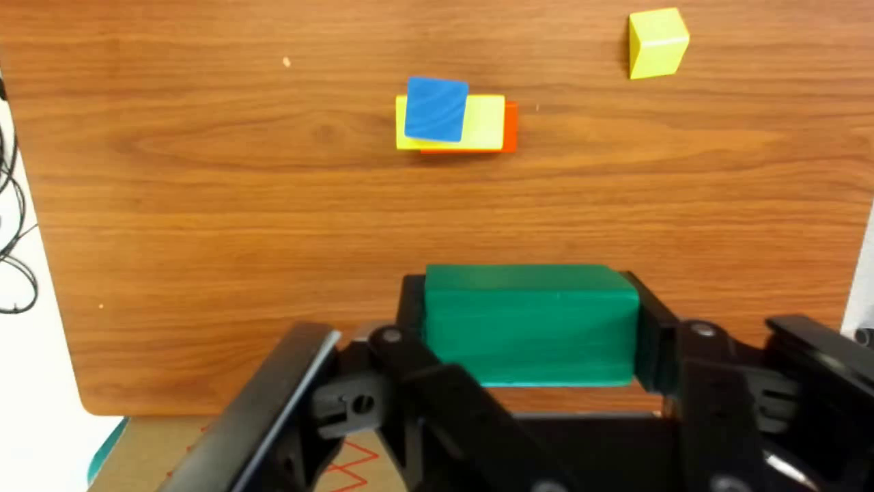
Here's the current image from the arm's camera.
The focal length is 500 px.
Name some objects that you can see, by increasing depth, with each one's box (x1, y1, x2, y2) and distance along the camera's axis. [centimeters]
blue cube: [404, 77, 469, 143]; 25.1 cm
yellow rectangular block: [396, 95, 505, 150]; 28.2 cm
yellow cube: [629, 8, 690, 79]; 29.9 cm
red block: [420, 101, 518, 154]; 31.5 cm
cardboard box: [89, 417, 406, 492]; 40.1 cm

